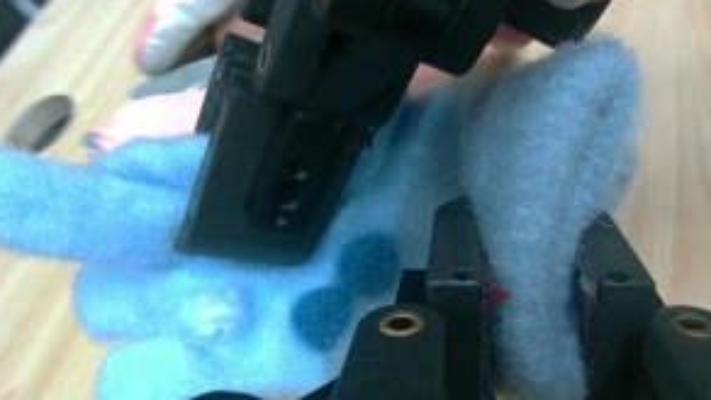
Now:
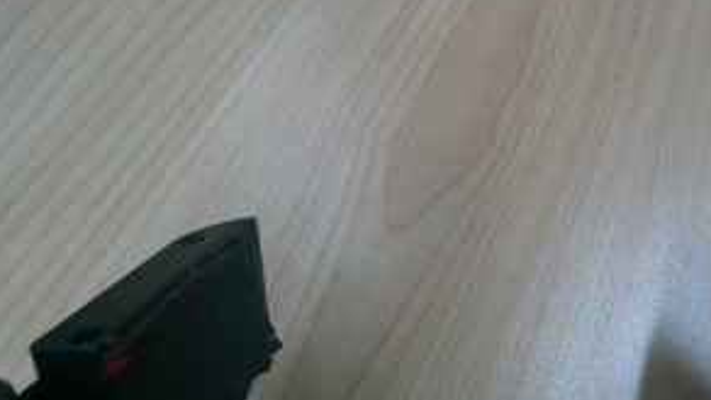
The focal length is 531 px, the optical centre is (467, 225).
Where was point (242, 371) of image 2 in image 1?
on the gripper
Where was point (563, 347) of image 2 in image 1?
out of view
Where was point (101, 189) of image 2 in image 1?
out of view
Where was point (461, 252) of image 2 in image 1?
out of view
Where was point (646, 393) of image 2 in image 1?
out of view
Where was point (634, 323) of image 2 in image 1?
out of view
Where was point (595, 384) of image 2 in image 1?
out of view
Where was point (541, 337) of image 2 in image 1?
out of view
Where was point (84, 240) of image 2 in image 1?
out of view
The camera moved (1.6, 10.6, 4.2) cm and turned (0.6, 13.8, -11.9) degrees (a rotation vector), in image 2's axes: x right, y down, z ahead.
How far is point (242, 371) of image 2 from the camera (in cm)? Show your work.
Same point in image 1: it moves with the camera, so can't triangulate
Depth by eye ≈ 7.7 cm
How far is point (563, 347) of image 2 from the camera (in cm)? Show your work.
Same point in image 1: out of view, so can't triangulate
Depth by eye ≈ 10.6 cm
